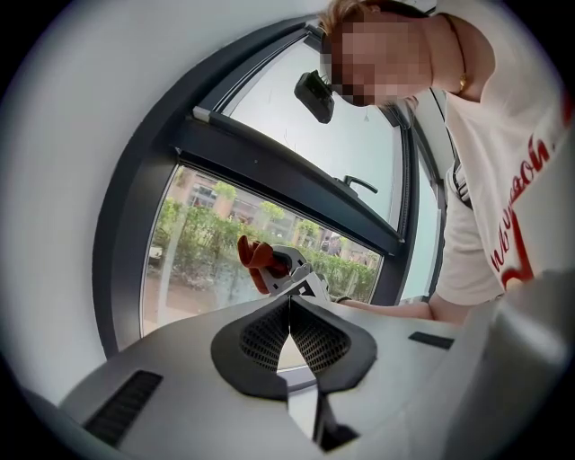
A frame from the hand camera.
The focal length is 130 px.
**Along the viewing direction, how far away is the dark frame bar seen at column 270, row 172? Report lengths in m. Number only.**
0.263

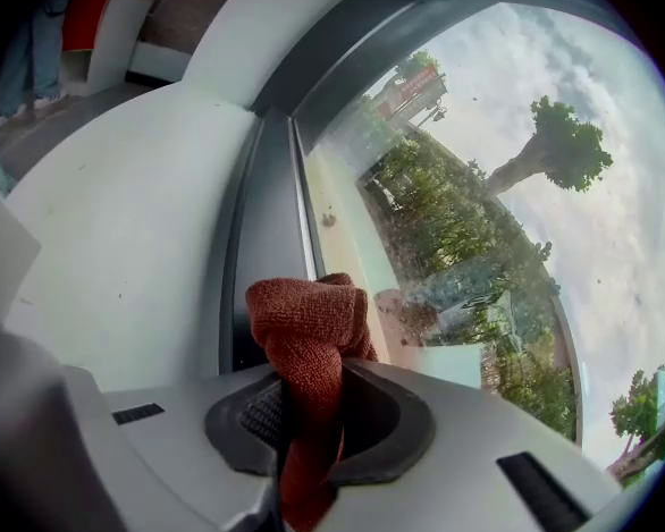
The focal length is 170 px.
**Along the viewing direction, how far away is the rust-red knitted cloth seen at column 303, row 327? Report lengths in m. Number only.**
0.082

